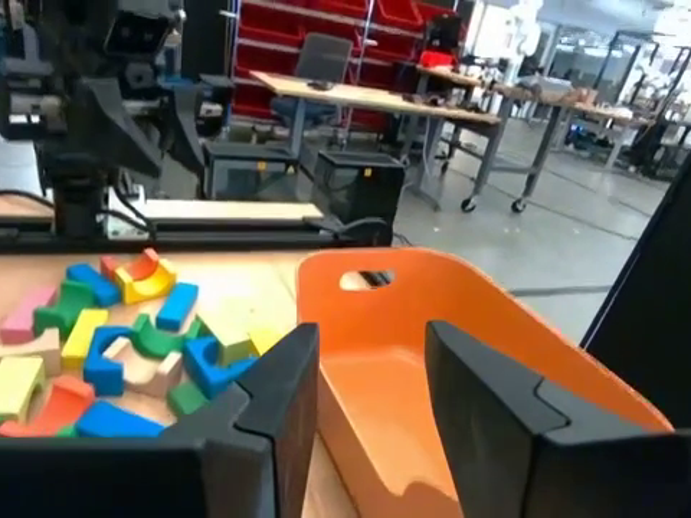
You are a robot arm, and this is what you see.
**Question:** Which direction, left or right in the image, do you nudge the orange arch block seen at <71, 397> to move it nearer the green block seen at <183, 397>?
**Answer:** Right.

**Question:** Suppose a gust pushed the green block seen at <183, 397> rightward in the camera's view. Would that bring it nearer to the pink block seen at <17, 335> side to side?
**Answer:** No.

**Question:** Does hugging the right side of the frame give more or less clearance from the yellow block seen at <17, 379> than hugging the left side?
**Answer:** More.

